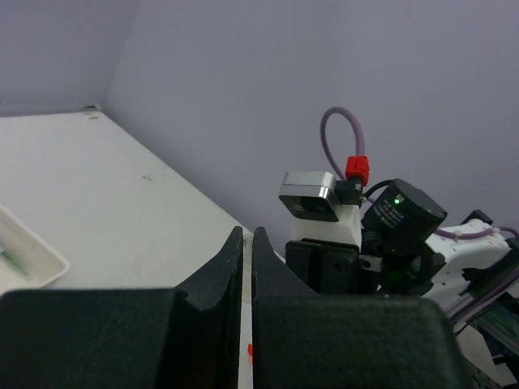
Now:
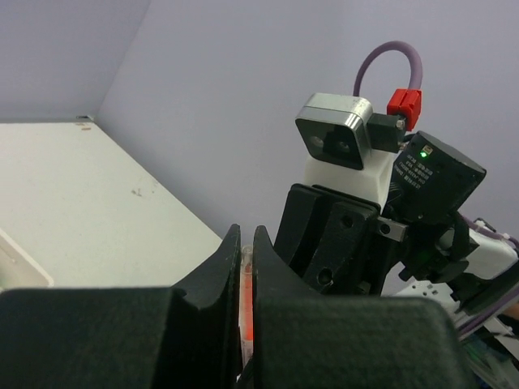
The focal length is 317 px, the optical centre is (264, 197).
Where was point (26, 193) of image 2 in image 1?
[39, 183]
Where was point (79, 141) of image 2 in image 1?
[88, 130]
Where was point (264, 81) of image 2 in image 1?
[267, 55]
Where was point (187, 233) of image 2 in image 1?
[200, 215]
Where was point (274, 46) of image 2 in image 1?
[275, 17]
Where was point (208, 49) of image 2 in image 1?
[208, 27]
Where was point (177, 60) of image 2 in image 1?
[177, 41]
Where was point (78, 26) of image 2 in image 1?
[75, 12]
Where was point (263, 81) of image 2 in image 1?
[266, 55]
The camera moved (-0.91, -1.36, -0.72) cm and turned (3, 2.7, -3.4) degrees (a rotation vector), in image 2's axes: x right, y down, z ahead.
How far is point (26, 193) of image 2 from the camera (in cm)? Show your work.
In image 1: (39, 183)
Lens distortion: small
With the camera's turn undone = (39, 183) rotated by (-3, -2.7, 3.4) degrees = (17, 185)
Shift in x = 17 − 26 = -9 px, too small to triangulate
Estimated depth ≈ 53.2 cm
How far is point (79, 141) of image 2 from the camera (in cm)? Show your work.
In image 1: (88, 130)
Lens distortion: small
With the camera's turn undone = (88, 130) rotated by (-3, -2.7, 3.4) degrees = (74, 135)
Shift in y = 135 − 141 = -6 px, too small to triangulate
Estimated depth ≈ 73.5 cm
